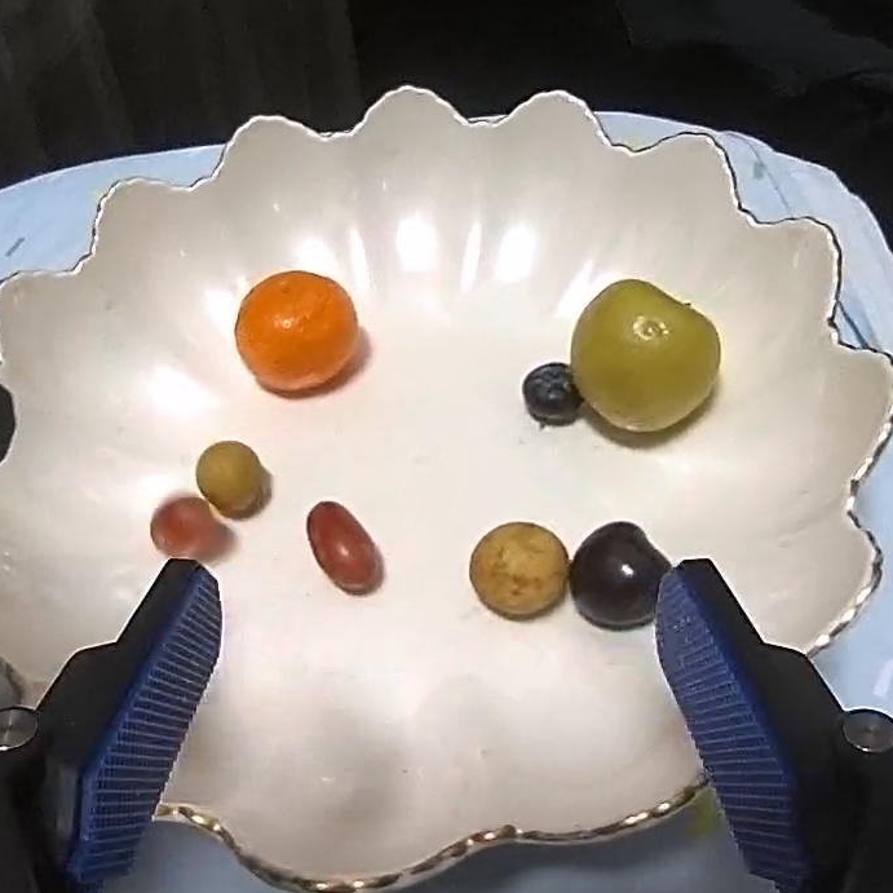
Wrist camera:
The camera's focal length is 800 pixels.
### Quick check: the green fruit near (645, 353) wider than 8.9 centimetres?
No.

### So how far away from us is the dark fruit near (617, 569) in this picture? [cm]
20.3

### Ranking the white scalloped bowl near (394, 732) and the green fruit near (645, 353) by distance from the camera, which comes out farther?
green fruit

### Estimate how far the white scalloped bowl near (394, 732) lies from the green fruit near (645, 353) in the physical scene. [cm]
13.1

